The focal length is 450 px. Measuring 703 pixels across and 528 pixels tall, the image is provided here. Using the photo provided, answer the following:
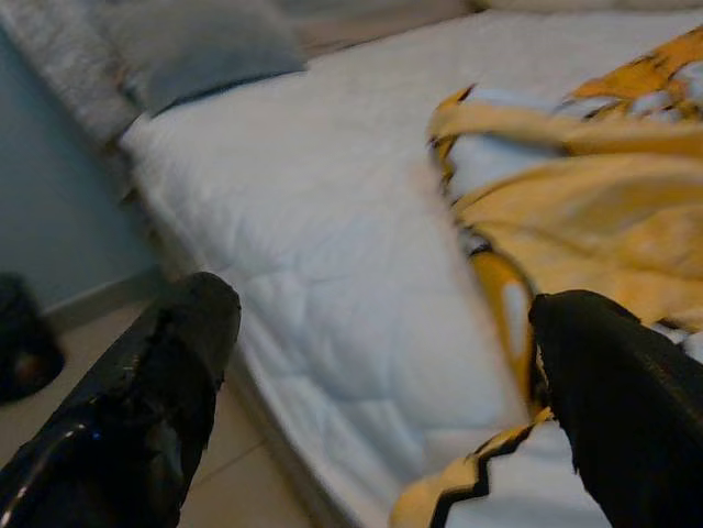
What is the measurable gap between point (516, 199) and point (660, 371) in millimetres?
297

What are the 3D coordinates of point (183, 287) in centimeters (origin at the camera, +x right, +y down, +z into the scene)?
(-3.5, 0.5, 9.1)

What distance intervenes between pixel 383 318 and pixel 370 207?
0.161 meters

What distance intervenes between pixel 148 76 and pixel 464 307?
86.2 centimetres

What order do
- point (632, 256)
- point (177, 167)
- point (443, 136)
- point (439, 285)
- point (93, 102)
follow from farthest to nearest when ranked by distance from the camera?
point (93, 102) → point (177, 167) → point (443, 136) → point (439, 285) → point (632, 256)

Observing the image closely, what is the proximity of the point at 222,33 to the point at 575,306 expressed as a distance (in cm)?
104.0

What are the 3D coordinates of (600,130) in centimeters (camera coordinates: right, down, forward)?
(21.0, -11.1, 37.2)

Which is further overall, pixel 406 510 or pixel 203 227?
pixel 203 227

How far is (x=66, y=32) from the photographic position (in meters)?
0.902

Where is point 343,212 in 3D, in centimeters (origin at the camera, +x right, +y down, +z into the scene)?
(-1.0, -5.3, 48.7)

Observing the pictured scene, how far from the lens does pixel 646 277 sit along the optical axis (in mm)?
278

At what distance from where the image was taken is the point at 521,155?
0.387 m

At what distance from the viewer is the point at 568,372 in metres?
0.086

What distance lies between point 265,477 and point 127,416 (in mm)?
902

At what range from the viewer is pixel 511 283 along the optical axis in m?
0.295

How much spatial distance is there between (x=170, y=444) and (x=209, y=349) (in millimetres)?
20

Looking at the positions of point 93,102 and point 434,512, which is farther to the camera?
point 93,102

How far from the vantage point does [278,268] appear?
46.6 centimetres

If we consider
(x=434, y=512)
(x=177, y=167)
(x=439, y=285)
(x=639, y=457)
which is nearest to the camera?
(x=639, y=457)

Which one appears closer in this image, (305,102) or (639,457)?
(639,457)

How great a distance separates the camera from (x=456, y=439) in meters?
0.270

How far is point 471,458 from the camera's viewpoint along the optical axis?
0.206 meters

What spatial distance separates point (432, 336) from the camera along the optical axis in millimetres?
328
